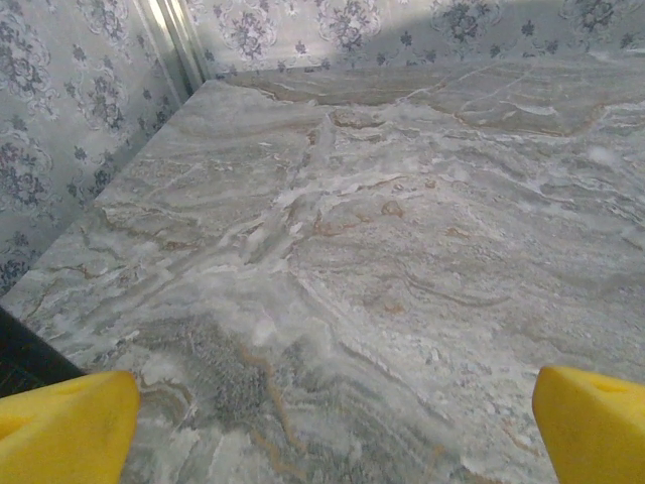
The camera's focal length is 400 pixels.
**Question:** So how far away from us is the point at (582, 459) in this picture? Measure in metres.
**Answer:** 0.076 metres

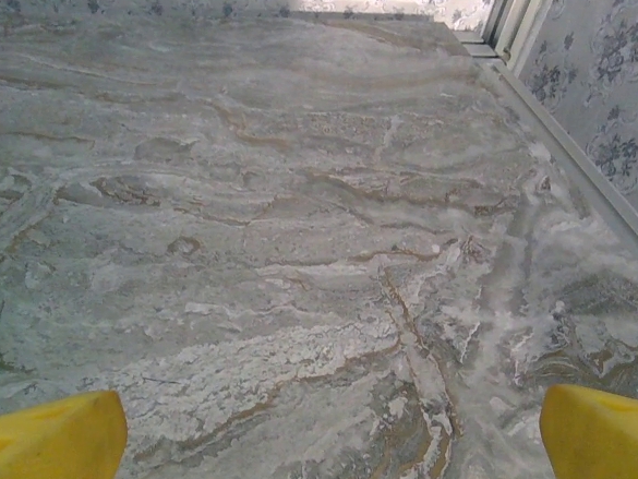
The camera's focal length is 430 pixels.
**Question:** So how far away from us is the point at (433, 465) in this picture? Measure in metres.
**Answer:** 0.147 metres

